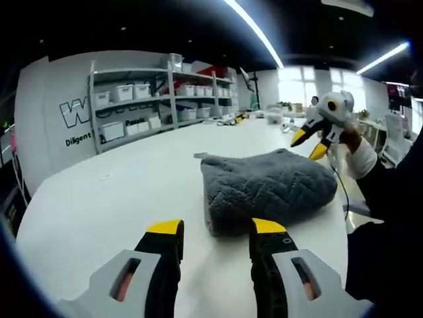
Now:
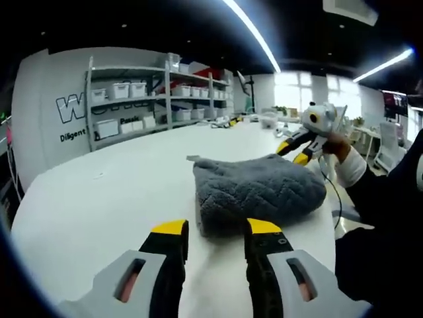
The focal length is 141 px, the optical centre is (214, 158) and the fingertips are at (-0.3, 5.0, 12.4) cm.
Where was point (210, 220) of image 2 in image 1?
[220, 219]
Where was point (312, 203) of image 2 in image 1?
[323, 197]
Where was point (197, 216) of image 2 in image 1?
[206, 215]
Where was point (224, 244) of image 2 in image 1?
[234, 243]
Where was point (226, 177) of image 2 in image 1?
[235, 174]
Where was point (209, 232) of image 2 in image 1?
[219, 231]
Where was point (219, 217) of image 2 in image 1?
[229, 215]
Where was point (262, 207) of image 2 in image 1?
[274, 203]
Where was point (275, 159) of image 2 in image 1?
[284, 154]
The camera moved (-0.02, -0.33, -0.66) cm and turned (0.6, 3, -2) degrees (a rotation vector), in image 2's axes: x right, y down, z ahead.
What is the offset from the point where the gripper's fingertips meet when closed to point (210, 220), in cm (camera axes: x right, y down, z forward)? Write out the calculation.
Same point in image 1: (220, 219)
Lens distortion: small
Corrected for the turn = (220, 219) rotated by (-0.6, -3, 2) degrees = (210, 221)
Shift in y = 221 - 220 = 1 px, too small to triangulate
Depth by eye ~ 15.2 cm
Right of the camera ~ -0.4 cm
Down from the camera ~ 7.1 cm
Offset = (right, down, depth) - fingertips = (-0.4, 7.1, 15.2) - (-0.3, 5.0, 12.4) = (-0.1, 2.1, 2.8) cm
Between the fingers? no
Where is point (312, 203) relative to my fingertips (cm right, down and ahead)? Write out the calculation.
Same point in image 1: (323, 197)
Lens distortion: too large to triangulate
Depth by eye ~ 15.2 cm
Right of the camera ~ 13.5 cm
Down from the camera ~ 6.1 cm
Offset = (right, down, depth) - fingertips = (13.5, 6.1, 15.2) - (-0.3, 5.0, 12.4) = (13.8, 1.1, 2.8) cm
Between the fingers? no
